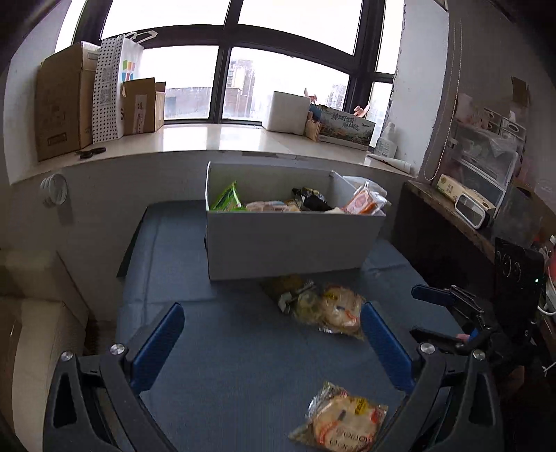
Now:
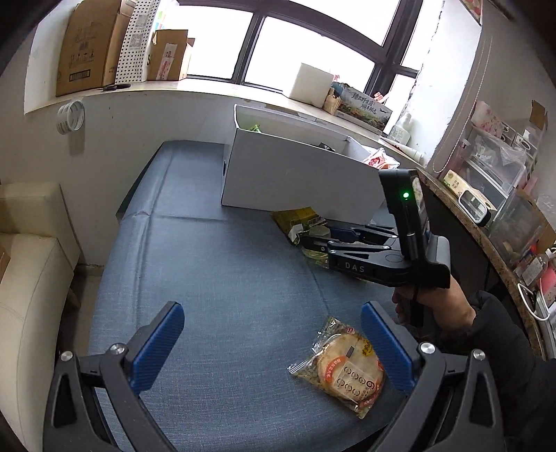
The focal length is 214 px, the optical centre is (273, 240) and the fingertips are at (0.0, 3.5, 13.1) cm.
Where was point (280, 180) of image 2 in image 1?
[261, 251]
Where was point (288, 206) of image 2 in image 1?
[275, 272]
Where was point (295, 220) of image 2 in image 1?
[282, 291]
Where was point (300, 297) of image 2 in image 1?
[293, 367]
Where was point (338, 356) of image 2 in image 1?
[330, 421]
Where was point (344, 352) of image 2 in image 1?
[336, 416]
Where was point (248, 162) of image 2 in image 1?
[226, 242]
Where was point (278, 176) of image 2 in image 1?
[258, 248]
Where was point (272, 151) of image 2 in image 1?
[246, 226]
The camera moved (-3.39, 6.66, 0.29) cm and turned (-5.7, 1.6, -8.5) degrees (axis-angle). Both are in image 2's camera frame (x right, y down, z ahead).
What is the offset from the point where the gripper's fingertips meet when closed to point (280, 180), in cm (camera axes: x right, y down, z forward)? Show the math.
In image 1: (261, 251)
Lens distortion: small
Without the rotation = (261, 251) rotated by (5.7, -1.6, 8.5) degrees = (255, 227)
Disparity in y = 227 − 180 = 47 px
Pixels from centre = 227 − 240 = -13 px
Depth = (focal length × move down − pixels from centre × move ahead) / disparity = (214 × 6.66 − (-13) × 0.29) / 47 = (1425.24 − (-3.77)) / 47 = 1429.01 / 47 = 30.4 cm
Right of the camera ≈ 1.0 cm
Down from the camera ≈ -8.8 cm
From the fingertips = (right, down, depth) − fingertips = (1.0, -8.8, 30.4) − (0.0, 3.5, 13.1) = (1.0, -12.3, 17.3) cm
Between the fingers? no
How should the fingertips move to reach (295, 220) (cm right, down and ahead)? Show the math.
In image 1: (282, 291)
Lens distortion: small
Without the rotation = (282, 291) rotated by (5.7, -1.6, 8.5) degrees = (270, 269)
Disparity in y = 269 − 220 = 49 px
Pixels from centre = 269 − 240 = 29 px
Depth = (focal length × move down − pixels from centre × move ahead) / disparity = (214 × 6.66 − 29 × 0.29) / 49 = (1425.24 − 8.41) / 49 = 1416.83 / 49 = 28.9 cm
Right of the camera = (x − centre x) × depth / focal length = (295 − 273) × 28.9 / 214 = 3.0 cm
Down from the camera = (y − centre y) × depth / focal length = (220 − 240) × 28.9 / 214 = -2.7 cm
From the fingertips = (right, down, depth) − fingertips = (3.0, -2.7, 28.9) − (0.0, 3.5, 13.1) = (3.0, -6.2, 15.8) cm
Between the fingers? no
